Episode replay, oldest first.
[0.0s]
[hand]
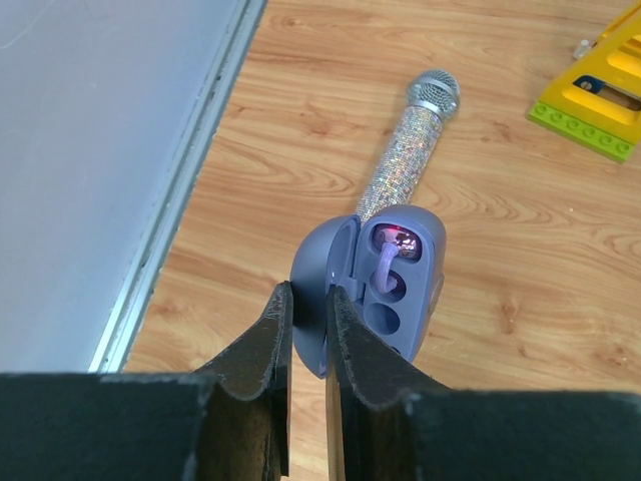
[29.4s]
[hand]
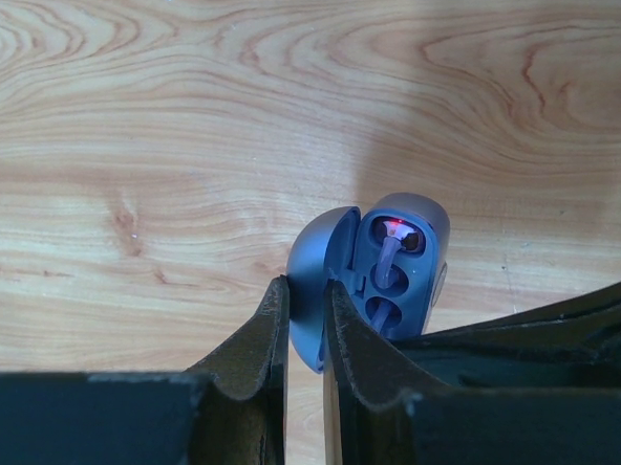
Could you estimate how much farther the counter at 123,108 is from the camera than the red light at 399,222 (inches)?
3.2 inches
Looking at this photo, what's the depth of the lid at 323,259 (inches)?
5.2 inches
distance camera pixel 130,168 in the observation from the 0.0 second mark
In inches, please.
17.2 inches
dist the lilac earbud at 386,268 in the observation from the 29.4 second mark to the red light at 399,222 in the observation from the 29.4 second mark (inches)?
0.6 inches
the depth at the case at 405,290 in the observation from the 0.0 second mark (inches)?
5.8 inches
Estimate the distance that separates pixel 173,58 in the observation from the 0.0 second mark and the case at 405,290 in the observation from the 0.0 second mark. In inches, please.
16.7 inches
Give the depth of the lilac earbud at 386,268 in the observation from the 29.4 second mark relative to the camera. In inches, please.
5.5 inches
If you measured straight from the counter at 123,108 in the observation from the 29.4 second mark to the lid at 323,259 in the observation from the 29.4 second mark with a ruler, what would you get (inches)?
5.7 inches
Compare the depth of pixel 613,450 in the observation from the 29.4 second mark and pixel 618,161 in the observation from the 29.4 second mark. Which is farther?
pixel 618,161 in the observation from the 29.4 second mark
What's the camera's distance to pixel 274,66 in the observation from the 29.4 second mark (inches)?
7.7 inches
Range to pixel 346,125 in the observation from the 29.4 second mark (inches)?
7.8 inches
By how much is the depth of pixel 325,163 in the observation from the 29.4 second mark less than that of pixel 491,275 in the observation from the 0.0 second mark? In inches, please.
7.2 inches
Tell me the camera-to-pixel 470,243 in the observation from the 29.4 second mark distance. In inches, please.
8.1 inches
